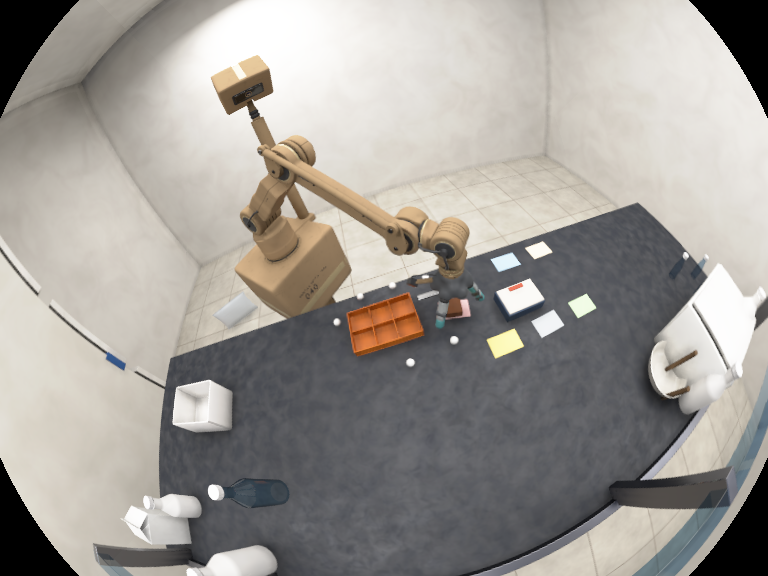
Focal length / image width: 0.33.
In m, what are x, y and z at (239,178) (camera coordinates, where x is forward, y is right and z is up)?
(2.271, -1.577, 1.195)

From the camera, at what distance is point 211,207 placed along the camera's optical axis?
2.391 meters

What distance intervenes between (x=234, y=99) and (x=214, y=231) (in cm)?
265.7

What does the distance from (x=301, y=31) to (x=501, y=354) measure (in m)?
2.777

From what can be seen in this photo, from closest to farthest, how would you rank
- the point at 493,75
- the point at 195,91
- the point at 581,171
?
the point at 195,91 → the point at 493,75 → the point at 581,171

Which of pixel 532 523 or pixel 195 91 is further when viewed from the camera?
pixel 195 91

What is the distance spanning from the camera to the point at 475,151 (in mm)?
2670

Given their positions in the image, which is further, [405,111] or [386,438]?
[405,111]

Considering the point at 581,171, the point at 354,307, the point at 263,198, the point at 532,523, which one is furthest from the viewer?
the point at 581,171

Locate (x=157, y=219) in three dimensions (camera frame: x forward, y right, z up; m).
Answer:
(2.151, -2.793, 0.845)

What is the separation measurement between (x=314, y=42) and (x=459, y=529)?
3.067 metres

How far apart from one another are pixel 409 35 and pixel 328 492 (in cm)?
312.8

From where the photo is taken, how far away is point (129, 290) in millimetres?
1594

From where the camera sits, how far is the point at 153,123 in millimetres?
1419

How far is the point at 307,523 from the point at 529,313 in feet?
2.749

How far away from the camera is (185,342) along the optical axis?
2.098m

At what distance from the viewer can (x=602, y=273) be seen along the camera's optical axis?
2.144 feet

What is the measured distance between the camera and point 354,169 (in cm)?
257.9

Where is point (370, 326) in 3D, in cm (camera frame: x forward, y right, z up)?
(72.3, -3.9, -11.1)

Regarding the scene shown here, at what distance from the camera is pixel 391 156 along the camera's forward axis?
2554 millimetres

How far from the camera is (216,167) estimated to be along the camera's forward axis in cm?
208.3

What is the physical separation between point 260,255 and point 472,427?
3.199ft

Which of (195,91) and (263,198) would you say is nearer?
(263,198)
